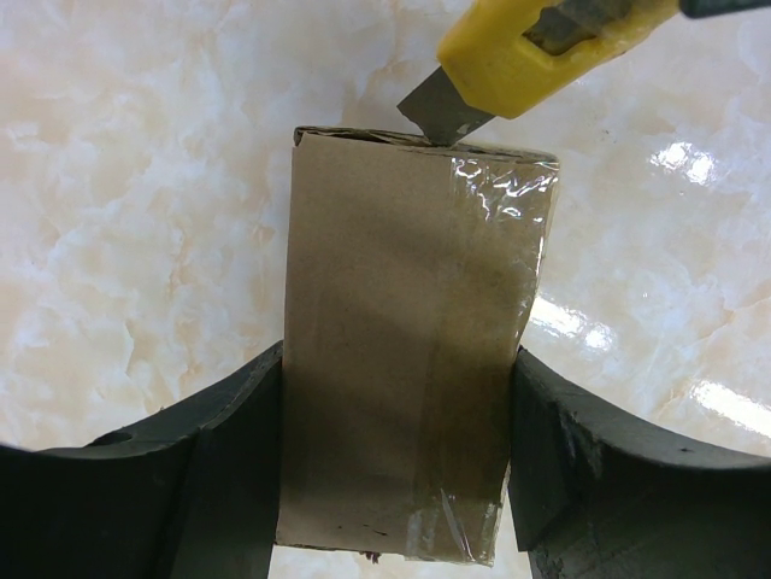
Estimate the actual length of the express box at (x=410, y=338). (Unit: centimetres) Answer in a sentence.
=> At its longest, the express box at (x=410, y=338) measures roughly 10.7 cm.
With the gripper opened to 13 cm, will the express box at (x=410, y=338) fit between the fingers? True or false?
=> True
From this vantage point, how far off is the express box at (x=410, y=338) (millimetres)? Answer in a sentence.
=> From where the picture was taken, the express box at (x=410, y=338) is about 114 mm away.
